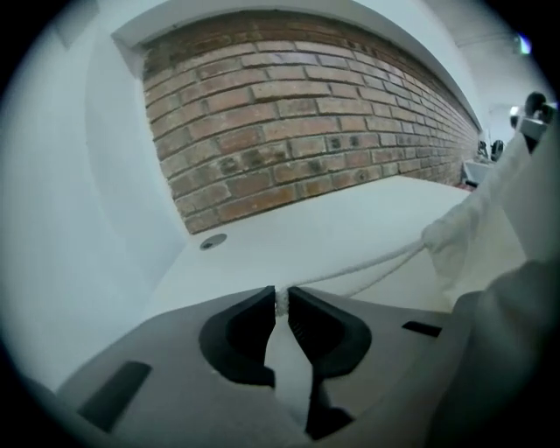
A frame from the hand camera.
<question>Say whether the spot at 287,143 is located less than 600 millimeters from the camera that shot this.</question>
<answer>yes</answer>
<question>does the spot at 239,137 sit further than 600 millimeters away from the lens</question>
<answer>no</answer>
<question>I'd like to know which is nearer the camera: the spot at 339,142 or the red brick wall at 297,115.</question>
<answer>the red brick wall at 297,115</answer>
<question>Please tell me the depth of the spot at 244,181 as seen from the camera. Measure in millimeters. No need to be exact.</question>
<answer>approx. 350 millimeters</answer>
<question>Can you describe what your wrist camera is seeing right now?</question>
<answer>A gripper with black fingertips is holding a white cord over a white surface, and the cord leads to pale fabric on the right. Behind the surface is a brick wall with white painted wall around it. A round grey disc is set into the surface near the left side, and some dark equipment is visible in the far background on the right.</answer>
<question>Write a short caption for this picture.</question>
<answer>A gripper with black fingertips pinches a white cord attached to pale fabric, in front of a brick wall.</answer>
